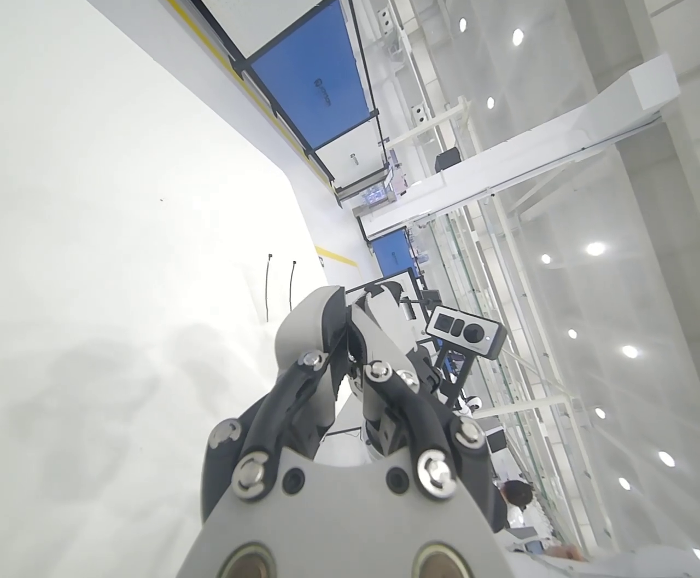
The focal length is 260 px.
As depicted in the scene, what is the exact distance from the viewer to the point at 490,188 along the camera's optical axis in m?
2.90

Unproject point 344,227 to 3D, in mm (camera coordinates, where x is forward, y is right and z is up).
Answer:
(3671, -13, 1154)

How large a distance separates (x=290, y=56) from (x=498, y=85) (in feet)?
10.28

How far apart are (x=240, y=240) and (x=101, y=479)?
0.31m

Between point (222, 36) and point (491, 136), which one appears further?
point (491, 136)

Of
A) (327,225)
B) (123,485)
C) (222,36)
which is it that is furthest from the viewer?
(327,225)

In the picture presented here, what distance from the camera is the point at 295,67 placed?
1.85 meters

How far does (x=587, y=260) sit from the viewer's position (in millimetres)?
2981

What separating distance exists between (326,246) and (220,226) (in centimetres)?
236.9

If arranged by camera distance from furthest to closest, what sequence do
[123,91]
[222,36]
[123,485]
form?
1. [222,36]
2. [123,91]
3. [123,485]

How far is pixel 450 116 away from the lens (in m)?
3.98

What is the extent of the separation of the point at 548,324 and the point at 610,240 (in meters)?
1.74

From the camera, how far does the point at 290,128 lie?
7.909 feet

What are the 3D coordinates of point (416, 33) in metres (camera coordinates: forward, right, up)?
(3.969, 1.170, 4.485)

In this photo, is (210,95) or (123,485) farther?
(210,95)

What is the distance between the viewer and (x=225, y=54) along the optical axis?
166.4cm

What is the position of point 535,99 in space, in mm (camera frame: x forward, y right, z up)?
(2817, 2230, 2421)

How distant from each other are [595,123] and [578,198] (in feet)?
3.33

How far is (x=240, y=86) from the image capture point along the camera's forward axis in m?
1.77

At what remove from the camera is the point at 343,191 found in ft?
12.41

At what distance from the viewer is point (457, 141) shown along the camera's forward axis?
425.4 cm

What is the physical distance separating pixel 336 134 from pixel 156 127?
293.2 centimetres

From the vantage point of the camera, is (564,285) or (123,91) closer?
(123,91)
